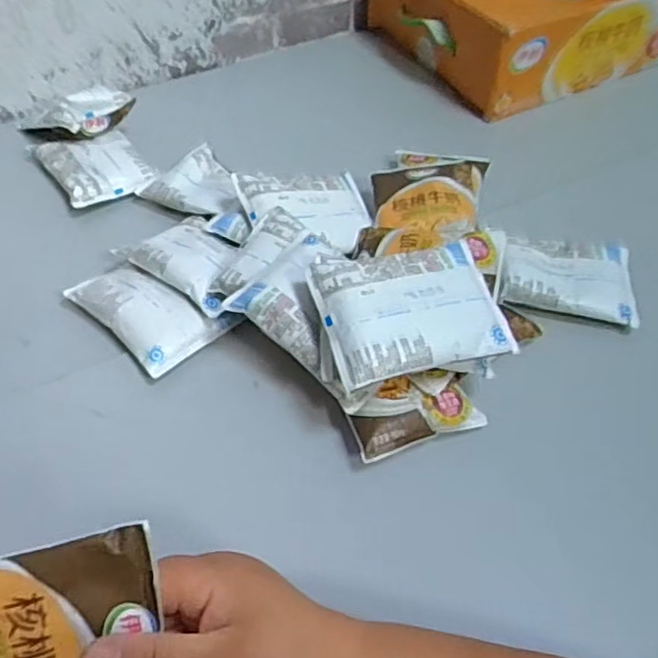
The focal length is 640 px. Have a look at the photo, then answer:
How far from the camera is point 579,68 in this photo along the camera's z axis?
2.439 feet

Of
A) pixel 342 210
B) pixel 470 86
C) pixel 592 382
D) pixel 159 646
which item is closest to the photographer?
pixel 159 646

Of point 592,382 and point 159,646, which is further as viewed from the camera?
point 592,382

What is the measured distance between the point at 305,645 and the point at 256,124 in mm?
610

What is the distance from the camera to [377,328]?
1.408 feet

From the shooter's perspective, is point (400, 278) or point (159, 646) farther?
point (400, 278)

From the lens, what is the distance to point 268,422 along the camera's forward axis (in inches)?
18.86

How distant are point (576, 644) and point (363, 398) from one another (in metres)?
0.208

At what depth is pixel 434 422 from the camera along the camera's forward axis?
45.5 cm

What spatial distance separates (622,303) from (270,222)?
29.8cm

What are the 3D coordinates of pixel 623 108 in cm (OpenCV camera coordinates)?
(41.5, -31.1, 90.5)

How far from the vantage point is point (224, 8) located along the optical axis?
30.58 inches

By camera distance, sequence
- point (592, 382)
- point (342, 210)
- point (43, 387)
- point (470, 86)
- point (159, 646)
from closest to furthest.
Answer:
1. point (159, 646)
2. point (592, 382)
3. point (43, 387)
4. point (342, 210)
5. point (470, 86)

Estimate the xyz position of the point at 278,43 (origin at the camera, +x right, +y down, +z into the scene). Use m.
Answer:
(-0.066, -0.374, 0.843)

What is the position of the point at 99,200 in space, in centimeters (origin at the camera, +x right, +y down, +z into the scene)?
(-22.4, -12.5, 62.7)

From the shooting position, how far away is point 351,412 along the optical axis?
451 millimetres

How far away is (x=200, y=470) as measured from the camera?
0.458 metres

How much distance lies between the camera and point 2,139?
714 mm

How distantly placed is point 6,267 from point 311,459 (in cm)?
33.7

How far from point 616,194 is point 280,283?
19.32 inches

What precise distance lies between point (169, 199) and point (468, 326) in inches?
12.99

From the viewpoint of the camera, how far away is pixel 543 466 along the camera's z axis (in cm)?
40.3

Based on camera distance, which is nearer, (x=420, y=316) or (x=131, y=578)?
(x=131, y=578)
